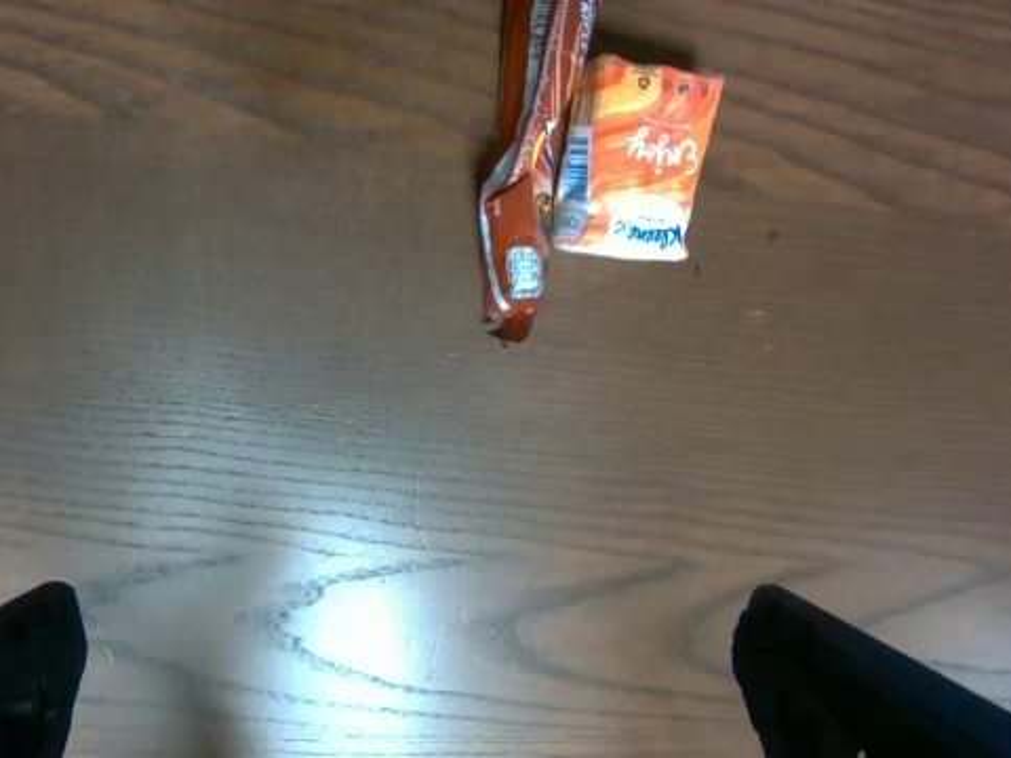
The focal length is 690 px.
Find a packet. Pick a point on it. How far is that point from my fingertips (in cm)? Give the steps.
Where the fingertips would meet: pixel (401, 622), depth ≈ 9.5 cm
Packet: pixel (643, 112), depth ≈ 25.7 cm
Forward = object depth - fingertip depth = 25.7 - 9.5 = 16.2 cm
Right of the fingertips ≈ 8.9 cm
Down from the fingertips ≈ -13.5 cm
Total distance = √(forward² + right² + down²) = √(16.2² + 8.9² + (-13.5)²) = 22.9 cm
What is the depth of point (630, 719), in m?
0.36
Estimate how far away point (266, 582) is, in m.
0.31
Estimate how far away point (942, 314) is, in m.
0.33
